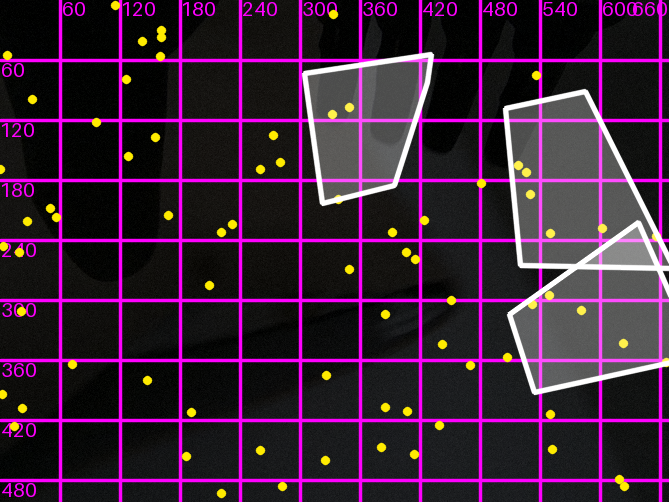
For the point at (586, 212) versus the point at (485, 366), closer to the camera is the point at (485, 366).
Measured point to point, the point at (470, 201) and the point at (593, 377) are 316 millimetres apart.
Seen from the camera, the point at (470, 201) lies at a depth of 599 millimetres.
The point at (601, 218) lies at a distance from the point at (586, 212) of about 21 millimetres.
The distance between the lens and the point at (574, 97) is 610 millimetres.
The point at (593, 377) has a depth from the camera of 601 millimetres.
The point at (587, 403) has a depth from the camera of 570 millimetres.
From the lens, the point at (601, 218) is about 589 millimetres away.
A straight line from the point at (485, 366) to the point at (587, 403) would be 243 millimetres long.
